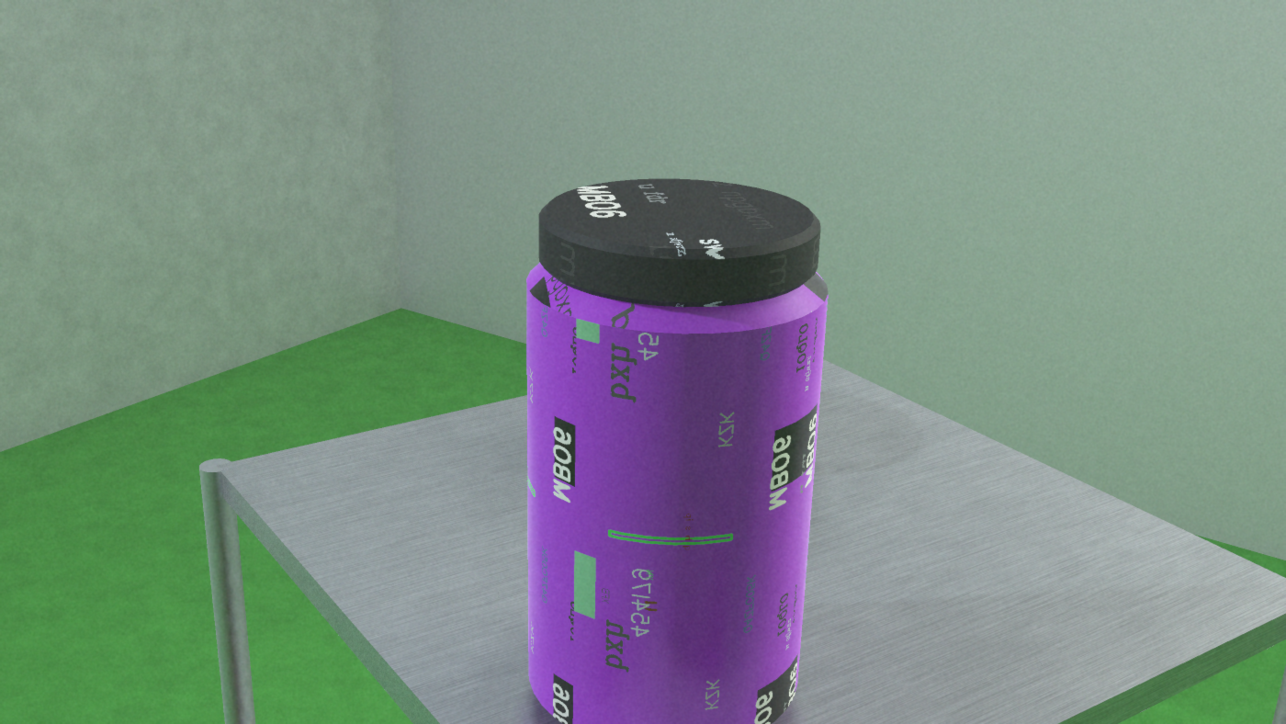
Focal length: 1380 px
How far from the camera would you say the jar @ x=671, y=450 is?
0.35 m

What's the depth of pixel x=58, y=443 in this frame?
3.39 m

Tell me the distance from the viewpoint to pixel x=573, y=231.
0.35 m

how far the jar @ x=671, y=450 from pixel x=181, y=481
3.07 m

which one is more distant pixel x=770, y=462 or pixel x=890, y=484
Pixel x=890, y=484

how far pixel x=573, y=231 from pixel x=105, y=176
3.35 m

What's the z-distance of pixel x=537, y=26 from the camera?
3.76 m

